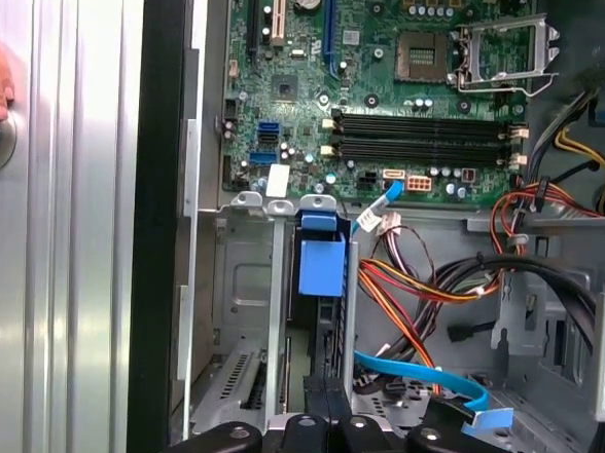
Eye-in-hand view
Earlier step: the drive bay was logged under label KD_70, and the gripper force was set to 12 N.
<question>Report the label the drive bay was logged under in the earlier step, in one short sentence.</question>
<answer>The drive bay was logged under label KD_70.</answer>
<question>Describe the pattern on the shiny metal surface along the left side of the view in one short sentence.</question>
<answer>It has straight ridges or grooves running up and down the view.</answer>
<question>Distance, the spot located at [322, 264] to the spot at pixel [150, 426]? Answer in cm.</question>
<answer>Estimated: 10.8 cm.</answer>
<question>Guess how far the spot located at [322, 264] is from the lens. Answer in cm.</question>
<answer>Its depth is about 19.4 cm.</answer>
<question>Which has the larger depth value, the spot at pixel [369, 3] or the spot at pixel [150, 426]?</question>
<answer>Looks like the spot at pixel [369, 3].</answer>
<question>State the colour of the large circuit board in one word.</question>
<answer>Green</answer>
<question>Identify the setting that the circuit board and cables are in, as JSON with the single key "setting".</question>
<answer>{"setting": "inside an open metal computer case"}</answer>
